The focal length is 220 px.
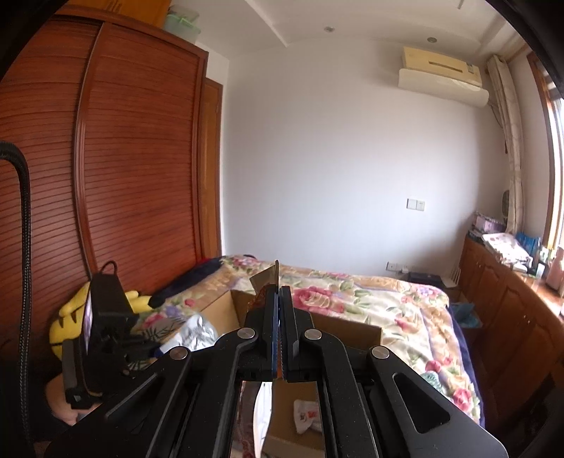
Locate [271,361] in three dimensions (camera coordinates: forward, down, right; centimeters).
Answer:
(6.8, 4.6, -0.2)

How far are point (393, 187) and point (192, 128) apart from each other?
1597mm

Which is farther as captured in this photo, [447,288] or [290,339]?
[447,288]

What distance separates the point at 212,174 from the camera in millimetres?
2092

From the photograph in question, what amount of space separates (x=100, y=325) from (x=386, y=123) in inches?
79.83

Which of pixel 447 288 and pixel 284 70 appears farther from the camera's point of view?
pixel 284 70

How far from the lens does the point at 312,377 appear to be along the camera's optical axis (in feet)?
0.219

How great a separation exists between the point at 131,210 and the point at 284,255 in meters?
1.614

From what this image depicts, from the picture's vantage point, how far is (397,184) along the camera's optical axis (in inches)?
63.72

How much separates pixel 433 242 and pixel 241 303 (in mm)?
1902

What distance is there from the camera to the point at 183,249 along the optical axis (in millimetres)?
1174

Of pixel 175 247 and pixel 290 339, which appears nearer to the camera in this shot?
pixel 290 339

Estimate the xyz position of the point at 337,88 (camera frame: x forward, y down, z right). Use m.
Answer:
(1.569, -1.292, 0.546)

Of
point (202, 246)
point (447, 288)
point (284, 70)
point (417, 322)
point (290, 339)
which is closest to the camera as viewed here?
point (290, 339)

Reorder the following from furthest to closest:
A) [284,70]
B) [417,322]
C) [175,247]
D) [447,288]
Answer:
[284,70], [447,288], [175,247], [417,322]

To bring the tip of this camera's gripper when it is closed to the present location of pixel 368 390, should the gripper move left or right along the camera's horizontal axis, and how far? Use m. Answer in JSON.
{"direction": "right", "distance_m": 0.031}

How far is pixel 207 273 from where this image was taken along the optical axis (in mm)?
1140

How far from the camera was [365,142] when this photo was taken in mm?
1632

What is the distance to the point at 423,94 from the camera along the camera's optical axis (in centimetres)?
127.9

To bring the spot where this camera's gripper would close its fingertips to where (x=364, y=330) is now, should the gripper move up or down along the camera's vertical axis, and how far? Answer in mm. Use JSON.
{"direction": "down", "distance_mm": 129}

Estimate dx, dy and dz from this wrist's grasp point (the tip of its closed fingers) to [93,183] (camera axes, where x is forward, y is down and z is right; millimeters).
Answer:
(476, -233, -711)

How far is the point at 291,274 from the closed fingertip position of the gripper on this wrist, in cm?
116.4

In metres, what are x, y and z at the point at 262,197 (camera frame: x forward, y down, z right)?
(2.129, -0.360, -0.137)

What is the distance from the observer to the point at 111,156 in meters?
0.659

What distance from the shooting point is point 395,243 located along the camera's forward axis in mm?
1753

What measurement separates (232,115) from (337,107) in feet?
3.523

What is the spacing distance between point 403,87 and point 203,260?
6.934 feet
